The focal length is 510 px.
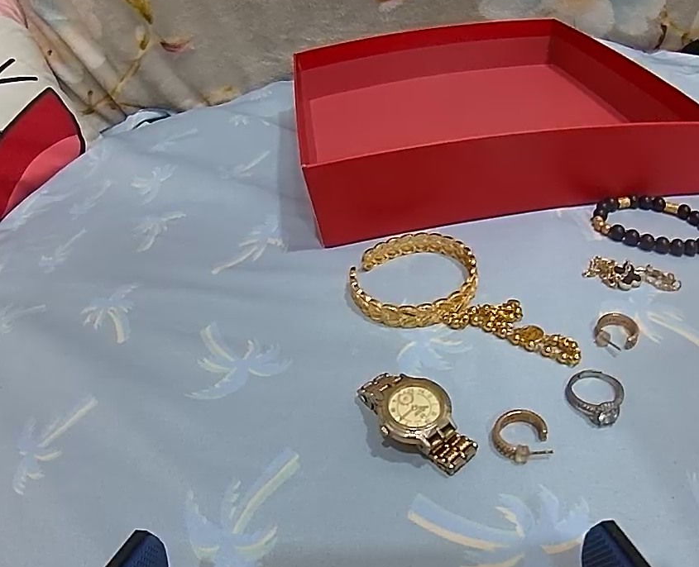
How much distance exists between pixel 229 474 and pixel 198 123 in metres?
0.404

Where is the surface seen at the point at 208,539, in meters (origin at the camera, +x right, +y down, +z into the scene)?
(-0.044, 0.076, 0.137)

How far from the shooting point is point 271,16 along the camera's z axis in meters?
0.515

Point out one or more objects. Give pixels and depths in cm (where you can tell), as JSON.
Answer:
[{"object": "gold metal watch", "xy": [418, 413], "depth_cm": 14.9}, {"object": "pale blue palm-print sheet", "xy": [38, 422], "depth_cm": 19.4}, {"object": "shallow red box", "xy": [501, 124]}]

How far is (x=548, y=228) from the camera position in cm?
24.6

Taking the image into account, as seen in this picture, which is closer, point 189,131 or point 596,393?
point 596,393

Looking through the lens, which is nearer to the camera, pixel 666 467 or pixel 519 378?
pixel 666 467

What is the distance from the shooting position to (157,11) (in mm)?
502

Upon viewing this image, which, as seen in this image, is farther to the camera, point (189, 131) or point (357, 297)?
point (189, 131)

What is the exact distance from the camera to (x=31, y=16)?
0.516 meters

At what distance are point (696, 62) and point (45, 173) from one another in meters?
0.705

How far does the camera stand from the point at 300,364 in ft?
0.636

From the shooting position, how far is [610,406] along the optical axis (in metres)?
0.149

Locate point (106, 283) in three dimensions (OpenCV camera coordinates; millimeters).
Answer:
(-146, -5, 283)

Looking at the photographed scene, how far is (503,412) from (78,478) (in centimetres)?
15.9

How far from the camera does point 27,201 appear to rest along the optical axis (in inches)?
18.01

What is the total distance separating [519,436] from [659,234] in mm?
155

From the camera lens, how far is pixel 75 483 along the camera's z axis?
16.3 centimetres
